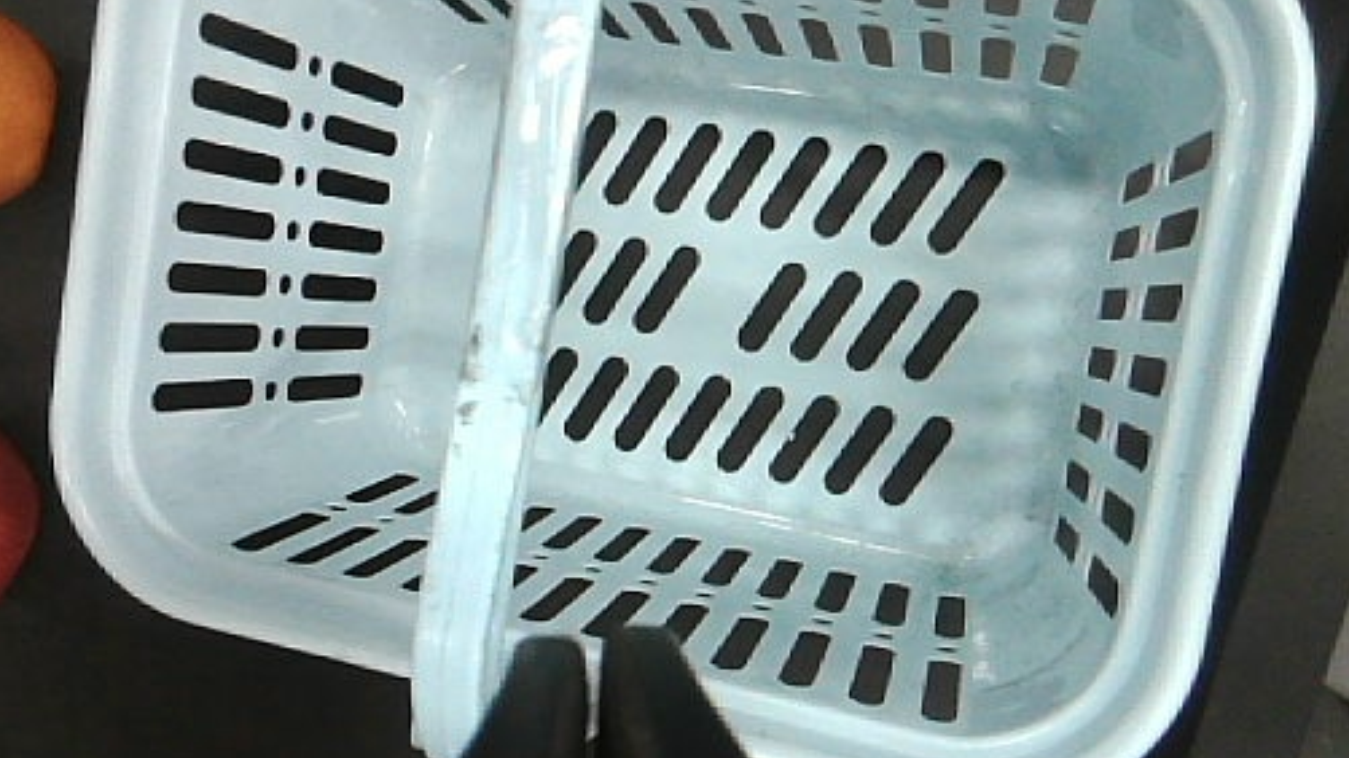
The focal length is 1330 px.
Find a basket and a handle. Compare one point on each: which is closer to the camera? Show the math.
Basket: pixel (775, 280), depth ≈ 42.7 cm
Handle: pixel (511, 235), depth ≈ 15.8 cm
Depths: 15.8 < 42.7
Answer: handle
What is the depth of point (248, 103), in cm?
37.2
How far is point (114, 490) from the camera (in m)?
0.335
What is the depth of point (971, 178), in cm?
40.8
